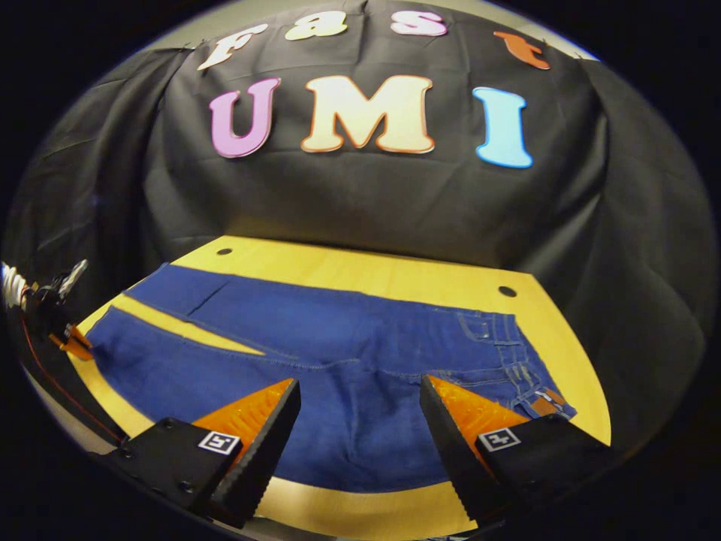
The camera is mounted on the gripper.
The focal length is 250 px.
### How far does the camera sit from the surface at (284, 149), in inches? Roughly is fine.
roughly 25 inches

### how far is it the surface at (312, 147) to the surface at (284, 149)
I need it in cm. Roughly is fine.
roughly 9 centimeters

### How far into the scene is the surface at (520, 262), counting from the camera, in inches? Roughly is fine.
roughly 28 inches

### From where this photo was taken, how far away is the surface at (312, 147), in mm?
roughly 629 millimeters

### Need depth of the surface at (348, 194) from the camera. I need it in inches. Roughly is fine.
roughly 27 inches

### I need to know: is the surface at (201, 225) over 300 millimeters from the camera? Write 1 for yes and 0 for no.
1

